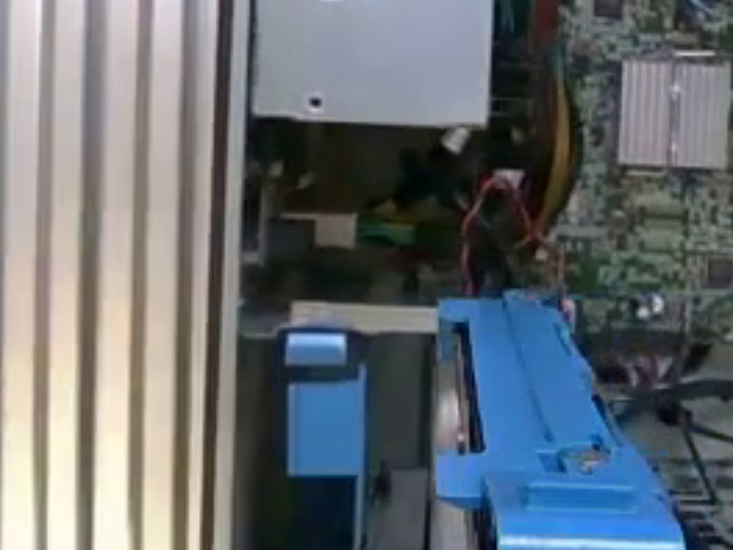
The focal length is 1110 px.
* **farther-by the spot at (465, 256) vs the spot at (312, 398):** 56mm
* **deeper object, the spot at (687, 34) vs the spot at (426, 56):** the spot at (687, 34)
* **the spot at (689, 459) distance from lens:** 464mm
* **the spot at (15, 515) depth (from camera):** 319mm
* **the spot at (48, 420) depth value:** 315mm
